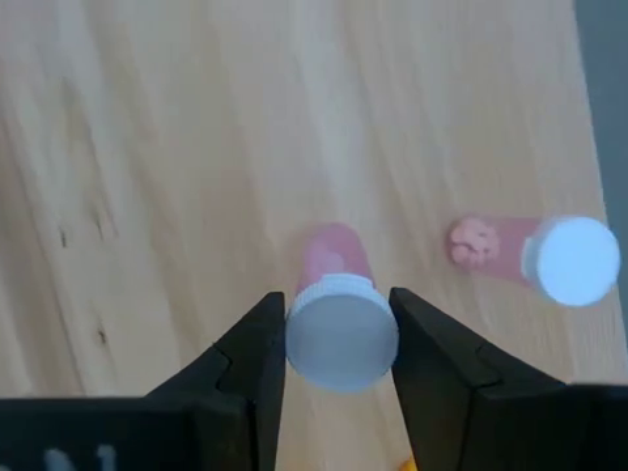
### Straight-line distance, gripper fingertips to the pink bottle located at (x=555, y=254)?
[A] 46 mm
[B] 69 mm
B

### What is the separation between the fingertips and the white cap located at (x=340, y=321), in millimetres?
18 mm.

